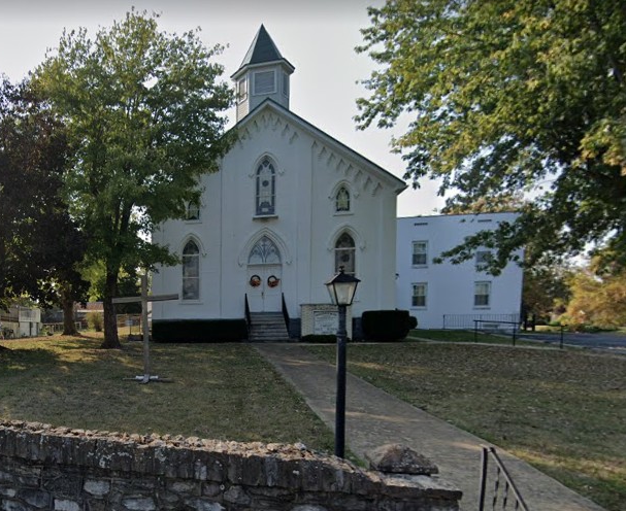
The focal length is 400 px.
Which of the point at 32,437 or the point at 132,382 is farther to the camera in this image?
the point at 132,382

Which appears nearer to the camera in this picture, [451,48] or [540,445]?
[540,445]

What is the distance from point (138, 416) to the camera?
20.2ft

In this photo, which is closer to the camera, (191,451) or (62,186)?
(191,451)

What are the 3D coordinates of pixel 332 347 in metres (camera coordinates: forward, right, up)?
(15.40, 0.74, -3.55)

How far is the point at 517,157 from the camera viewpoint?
10.5 m

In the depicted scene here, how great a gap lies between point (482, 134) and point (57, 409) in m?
10.2

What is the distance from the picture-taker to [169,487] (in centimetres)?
306

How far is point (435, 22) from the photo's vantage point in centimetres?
1023

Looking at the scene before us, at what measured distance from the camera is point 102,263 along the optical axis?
1395 centimetres

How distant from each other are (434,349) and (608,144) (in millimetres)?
9824

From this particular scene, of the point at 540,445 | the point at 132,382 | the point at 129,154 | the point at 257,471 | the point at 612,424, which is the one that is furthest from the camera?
the point at 129,154

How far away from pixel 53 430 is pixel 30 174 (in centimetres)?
1130

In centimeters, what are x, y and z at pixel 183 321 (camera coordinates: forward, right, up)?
(1729, -568, -290)

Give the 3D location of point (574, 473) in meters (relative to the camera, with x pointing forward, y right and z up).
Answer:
(4.42, 2.84, -2.37)

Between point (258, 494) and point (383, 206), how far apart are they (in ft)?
53.4

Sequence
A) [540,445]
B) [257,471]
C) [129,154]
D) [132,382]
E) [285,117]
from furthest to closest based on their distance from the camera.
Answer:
1. [285,117]
2. [129,154]
3. [132,382]
4. [540,445]
5. [257,471]

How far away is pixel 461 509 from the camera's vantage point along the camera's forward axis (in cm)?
344

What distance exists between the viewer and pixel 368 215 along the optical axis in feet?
59.9

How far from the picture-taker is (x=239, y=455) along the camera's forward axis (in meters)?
2.92

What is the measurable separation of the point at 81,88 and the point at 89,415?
1057 cm

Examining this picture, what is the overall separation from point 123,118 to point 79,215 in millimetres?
3454

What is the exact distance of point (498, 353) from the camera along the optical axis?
1435cm
